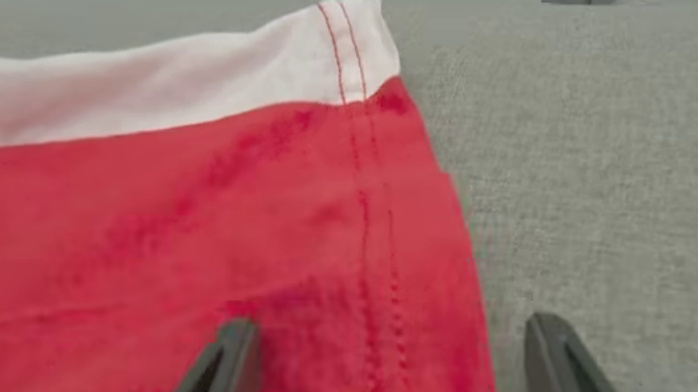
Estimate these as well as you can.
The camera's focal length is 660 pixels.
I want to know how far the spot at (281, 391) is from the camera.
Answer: 0.099 metres
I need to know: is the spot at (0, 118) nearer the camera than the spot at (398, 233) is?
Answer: no
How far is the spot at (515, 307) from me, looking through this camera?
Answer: 0.119 metres
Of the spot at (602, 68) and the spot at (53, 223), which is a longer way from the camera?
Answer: the spot at (602, 68)
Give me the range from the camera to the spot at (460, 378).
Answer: 0.097 metres
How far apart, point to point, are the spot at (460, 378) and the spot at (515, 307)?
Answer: 0.026 metres
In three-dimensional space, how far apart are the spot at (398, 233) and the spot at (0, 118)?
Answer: 0.114 metres
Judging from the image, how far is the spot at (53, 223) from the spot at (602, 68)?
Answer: 0.150 metres
